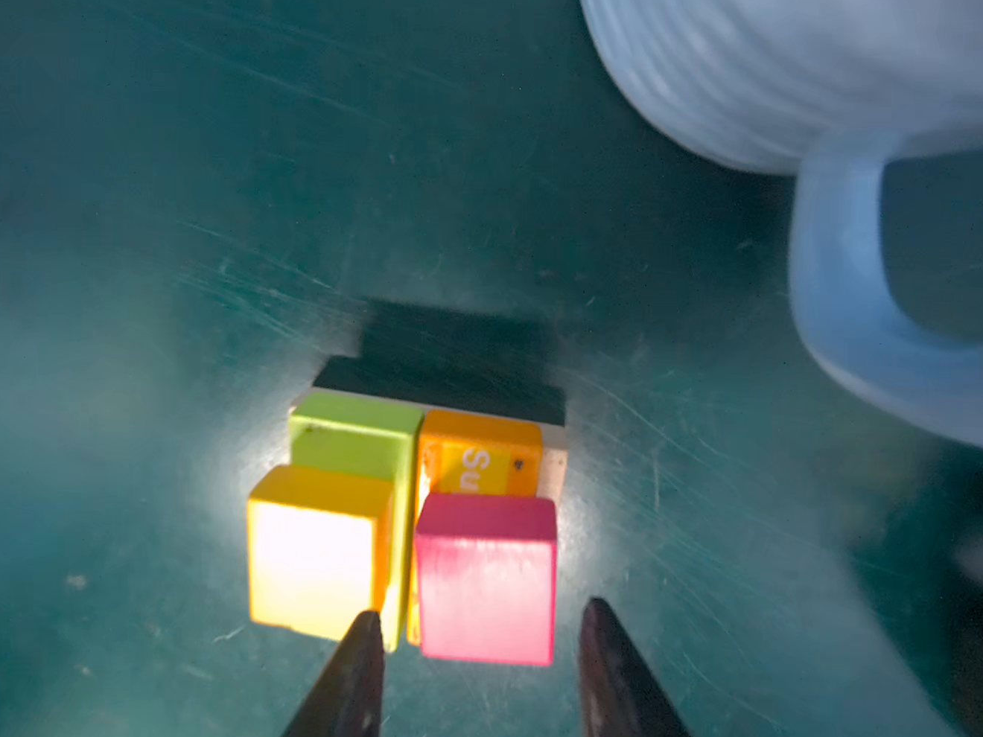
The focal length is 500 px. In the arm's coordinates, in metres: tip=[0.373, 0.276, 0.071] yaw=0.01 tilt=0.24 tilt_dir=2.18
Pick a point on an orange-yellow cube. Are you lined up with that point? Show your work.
Orange-yellow cube: pixel (321, 516)
Where the gripper would land: (468, 589)
Error right in the picture ≈ -0.032 m
Error up in the picture ≈ 0.013 m
Picture right, in the arm's axes = (cos(yaw), sin(yaw)) = (cos(0.01), sin(0.01)) = (1.000, 0.010)
Picture up, in the arm's axes = (-sin(yaw), cos(yaw)) = (-0.010, 1.000)
Move = error right × picture right + error up × picture up = -0.032 × (1.000, 0.010) + 0.013 × (-0.010, 1.000) = (-0.032, 0.013) m
Goal = tip + move = (0.373, 0.276) + (-0.032, 0.013) = (0.341, 0.289) m
Length of the move = √((-0.032)² + 0.013²) = 0.035 m
Lined up (within 0.02 m)? 0.035 ≥ 0.02, so no
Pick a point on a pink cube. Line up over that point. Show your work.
Pink cube: pixel (485, 540)
Where the gripper would land: (468, 589)
Error right in the picture ≈ 0.004 m
Error up in the picture ≈ 0.011 m
Picture right, in the arm's axes = (cos(yaw), sin(yaw)) = (cos(0.01), sin(0.01)) = (1.000, 0.010)
Picture up, in the arm's axes = (-sin(yaw), cos(yaw)) = (-0.010, 1.000)
Move = error right × picture right + error up × picture up = 0.004 × (1.000, 0.010) + 0.011 × (-0.010, 1.000) = (0.004, 0.011) m
Goal = tip + move = (0.373, 0.276) + (0.004, 0.011) = (0.377, 0.287) m
Length of the move = √(0.004² + 0.011²) = 0.012 m
Lined up before moving (within 0.02 m)? 0.012 < 0.02, so yes
